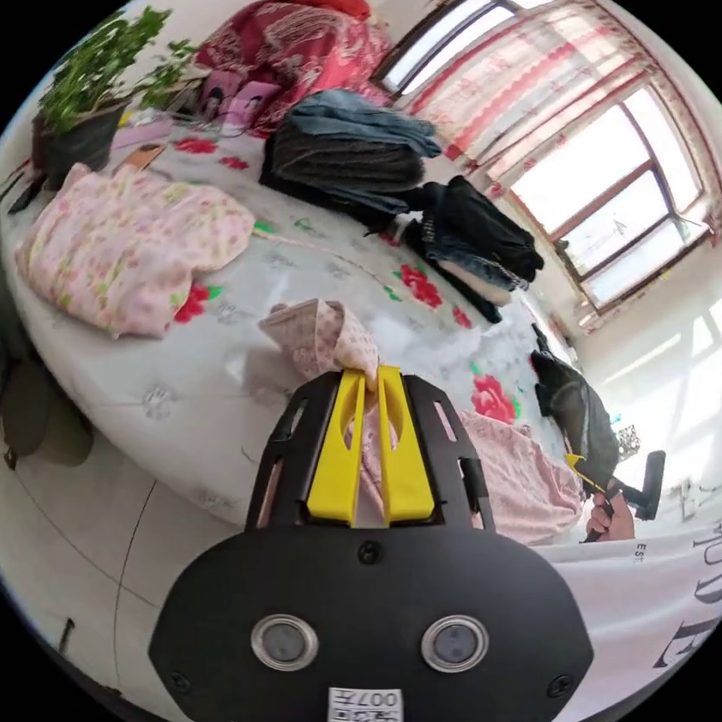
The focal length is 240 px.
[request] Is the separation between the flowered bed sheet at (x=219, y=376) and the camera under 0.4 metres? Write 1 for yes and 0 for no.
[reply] 1
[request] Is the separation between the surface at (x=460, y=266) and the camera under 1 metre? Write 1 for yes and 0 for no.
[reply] 1
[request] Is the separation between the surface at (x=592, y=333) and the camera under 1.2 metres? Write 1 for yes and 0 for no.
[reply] 0
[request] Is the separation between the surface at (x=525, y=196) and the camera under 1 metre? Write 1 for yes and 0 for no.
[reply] 0
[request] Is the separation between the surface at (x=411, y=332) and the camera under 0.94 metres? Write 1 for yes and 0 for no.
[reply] 1
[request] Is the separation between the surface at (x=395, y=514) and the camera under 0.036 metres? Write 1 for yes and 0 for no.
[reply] 0
